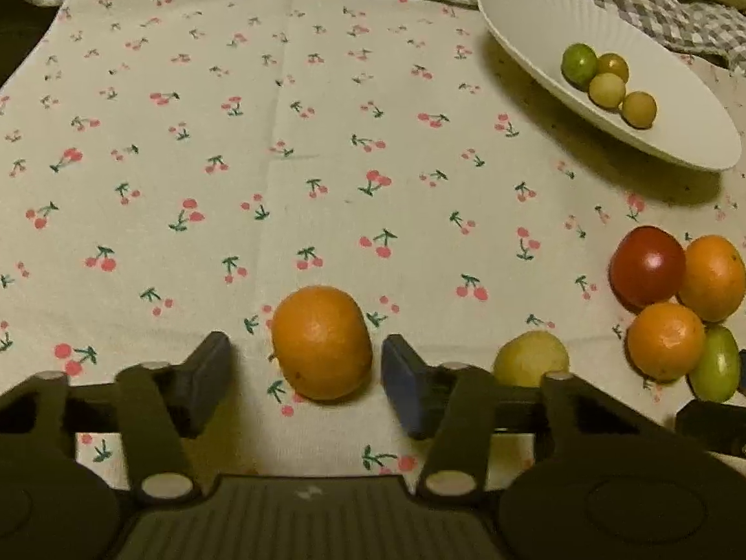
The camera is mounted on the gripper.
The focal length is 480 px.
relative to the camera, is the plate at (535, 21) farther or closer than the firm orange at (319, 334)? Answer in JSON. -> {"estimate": "farther"}
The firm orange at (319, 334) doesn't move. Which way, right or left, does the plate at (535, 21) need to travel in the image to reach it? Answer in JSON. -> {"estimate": "left"}
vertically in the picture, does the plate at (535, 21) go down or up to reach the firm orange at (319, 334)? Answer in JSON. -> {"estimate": "down"}
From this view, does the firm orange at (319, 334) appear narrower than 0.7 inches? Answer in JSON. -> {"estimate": false}
